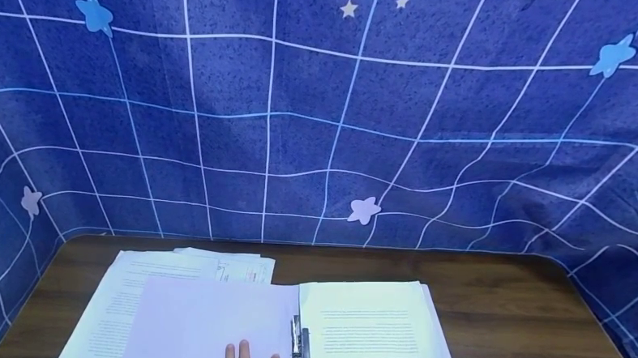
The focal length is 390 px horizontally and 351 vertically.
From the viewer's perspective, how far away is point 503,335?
650 mm

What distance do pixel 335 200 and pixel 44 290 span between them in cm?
55.3

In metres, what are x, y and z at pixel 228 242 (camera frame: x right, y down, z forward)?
(-0.183, 0.144, 0.760)

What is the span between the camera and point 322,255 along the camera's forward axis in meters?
0.758

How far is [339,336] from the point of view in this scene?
587 mm

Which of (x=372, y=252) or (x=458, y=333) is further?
(x=372, y=252)

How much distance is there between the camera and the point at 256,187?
63.0 centimetres

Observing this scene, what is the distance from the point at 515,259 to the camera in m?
0.839

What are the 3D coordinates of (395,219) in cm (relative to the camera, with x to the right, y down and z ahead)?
(13.8, 8.5, 73.6)

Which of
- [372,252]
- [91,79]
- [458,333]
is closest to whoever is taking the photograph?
[91,79]

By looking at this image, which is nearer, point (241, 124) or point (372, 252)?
point (241, 124)

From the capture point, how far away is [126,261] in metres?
0.687

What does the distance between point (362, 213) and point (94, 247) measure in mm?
534

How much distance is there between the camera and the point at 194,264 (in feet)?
2.296

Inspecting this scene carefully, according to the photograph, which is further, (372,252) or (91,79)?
(372,252)

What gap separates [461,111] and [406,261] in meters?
0.369

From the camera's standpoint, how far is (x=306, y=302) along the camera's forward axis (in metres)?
0.635

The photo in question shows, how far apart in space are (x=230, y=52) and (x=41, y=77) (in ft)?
0.902

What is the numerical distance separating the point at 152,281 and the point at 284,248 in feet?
0.858

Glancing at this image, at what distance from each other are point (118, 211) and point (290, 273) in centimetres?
35.8

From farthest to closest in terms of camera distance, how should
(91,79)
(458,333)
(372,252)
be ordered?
(372,252) → (458,333) → (91,79)

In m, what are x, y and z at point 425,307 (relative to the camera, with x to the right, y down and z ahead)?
(0.172, 0.234, 0.638)

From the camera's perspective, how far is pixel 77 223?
27.70 inches
